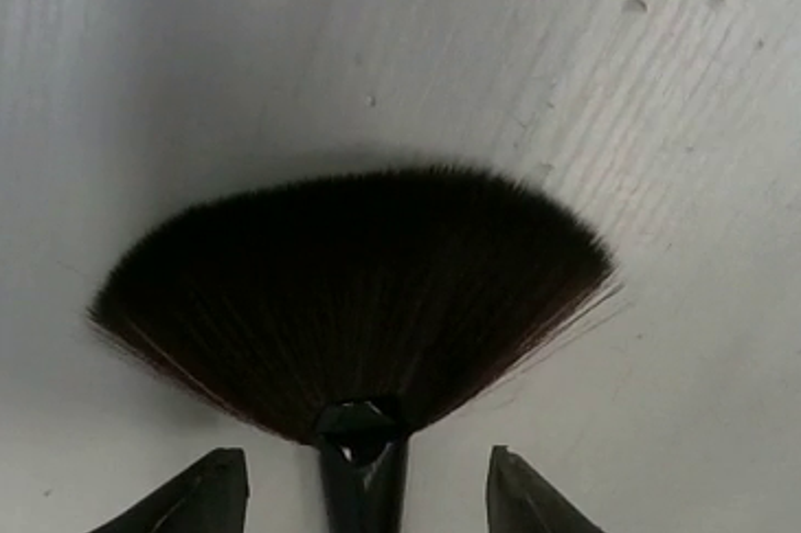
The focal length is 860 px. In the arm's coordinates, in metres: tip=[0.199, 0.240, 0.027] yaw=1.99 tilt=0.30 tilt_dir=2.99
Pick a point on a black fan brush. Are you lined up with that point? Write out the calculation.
Black fan brush: pixel (339, 312)
Going straight down, the gripper lands at: (362, 460)
Offset right in the picture ≈ -0.003 m
Offset up in the picture ≈ 0.028 m
Picture right, in the arm's axes = (cos(yaw), sin(yaw)) = (cos(1.99), sin(1.99)) = (-0.407, 0.913)
Picture up, in the arm's axes = (-sin(yaw), cos(yaw)) = (-0.913, -0.407)
Move = offset right × picture right + offset up × picture up = -0.003 × (-0.407, 0.913) + 0.028 × (-0.913, -0.407) = (-0.024, -0.014) m
Goal = tip + move = (0.199, 0.240) + (-0.024, -0.014) = (0.175, 0.226) m
Length of the move = √((-0.024)² + (-0.014)²) = 0.028 m
Lined up (within 0.02 m)? 0.028 ≥ 0.02, so no
